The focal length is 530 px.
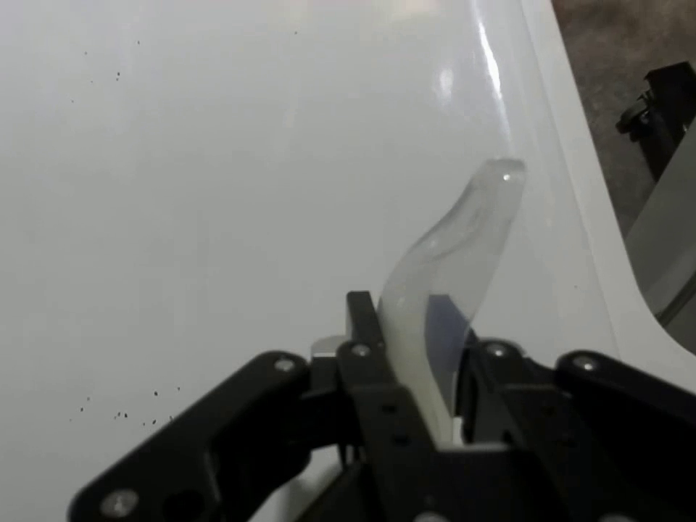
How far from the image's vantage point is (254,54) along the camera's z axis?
0.966 ft

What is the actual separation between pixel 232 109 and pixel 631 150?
1205 millimetres

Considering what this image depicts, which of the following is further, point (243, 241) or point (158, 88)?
point (158, 88)

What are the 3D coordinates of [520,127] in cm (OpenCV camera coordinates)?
(8.5, -6.7, 27.5)

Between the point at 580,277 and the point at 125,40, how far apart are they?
0.279 metres

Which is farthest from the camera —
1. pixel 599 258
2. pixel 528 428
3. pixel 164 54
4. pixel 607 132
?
pixel 607 132

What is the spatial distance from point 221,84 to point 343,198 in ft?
0.320

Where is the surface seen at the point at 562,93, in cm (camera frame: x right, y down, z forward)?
(11.7, -9.2, 30.5)

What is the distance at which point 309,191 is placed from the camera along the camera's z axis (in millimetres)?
273

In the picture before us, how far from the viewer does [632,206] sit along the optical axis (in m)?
1.225

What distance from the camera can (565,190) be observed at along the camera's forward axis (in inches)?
10.55

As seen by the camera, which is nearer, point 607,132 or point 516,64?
point 516,64

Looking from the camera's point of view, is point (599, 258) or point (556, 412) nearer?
point (556, 412)

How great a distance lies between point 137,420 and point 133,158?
141mm

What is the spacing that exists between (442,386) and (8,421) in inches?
9.20

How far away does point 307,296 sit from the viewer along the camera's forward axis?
26.0cm

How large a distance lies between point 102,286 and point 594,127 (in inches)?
49.67

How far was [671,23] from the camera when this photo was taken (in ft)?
4.344

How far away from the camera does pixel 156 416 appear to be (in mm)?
253

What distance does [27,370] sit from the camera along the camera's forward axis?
0.265 m

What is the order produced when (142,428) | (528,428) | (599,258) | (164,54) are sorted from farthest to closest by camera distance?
(164,54) > (599,258) > (142,428) > (528,428)

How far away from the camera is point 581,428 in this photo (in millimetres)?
96

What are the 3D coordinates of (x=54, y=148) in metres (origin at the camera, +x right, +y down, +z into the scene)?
(-0.168, -0.065, 0.294)
